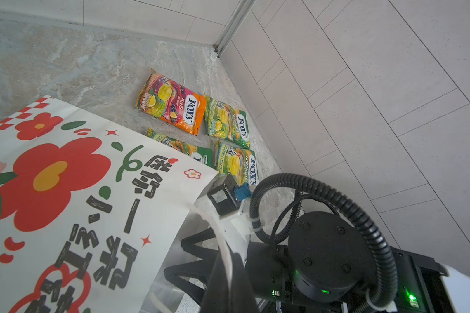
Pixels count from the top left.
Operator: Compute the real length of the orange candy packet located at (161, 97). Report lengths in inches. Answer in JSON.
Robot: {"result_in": 6.7}
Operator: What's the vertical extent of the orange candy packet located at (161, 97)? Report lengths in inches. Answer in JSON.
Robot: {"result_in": 1.0}
